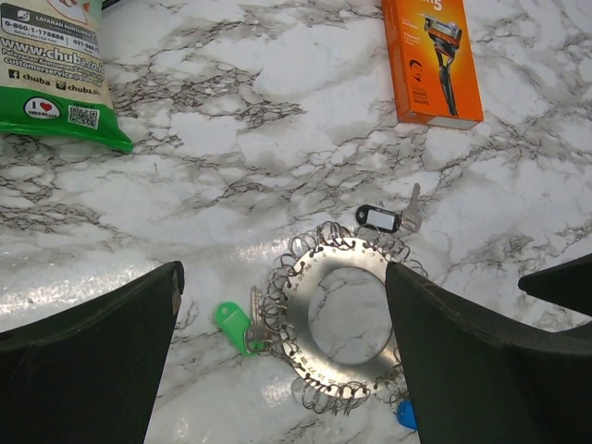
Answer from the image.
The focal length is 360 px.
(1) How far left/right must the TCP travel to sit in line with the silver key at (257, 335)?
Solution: 3 cm left
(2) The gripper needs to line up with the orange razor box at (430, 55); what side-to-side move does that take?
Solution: 15 cm right
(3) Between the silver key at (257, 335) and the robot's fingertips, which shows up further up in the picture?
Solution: the robot's fingertips
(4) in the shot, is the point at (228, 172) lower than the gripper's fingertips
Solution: no
